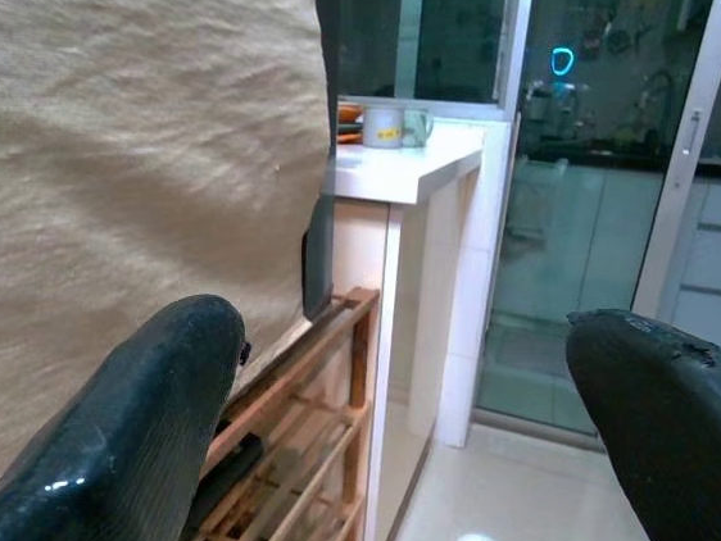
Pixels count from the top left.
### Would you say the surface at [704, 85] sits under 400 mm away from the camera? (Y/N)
N.

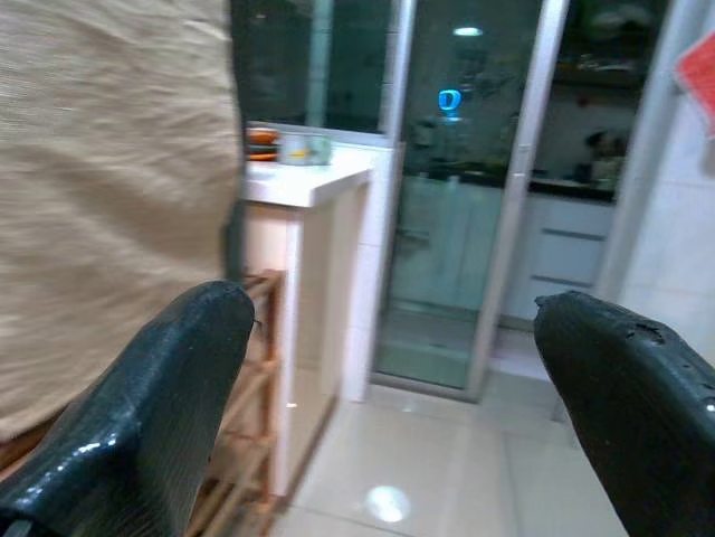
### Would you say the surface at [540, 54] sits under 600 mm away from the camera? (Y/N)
N.

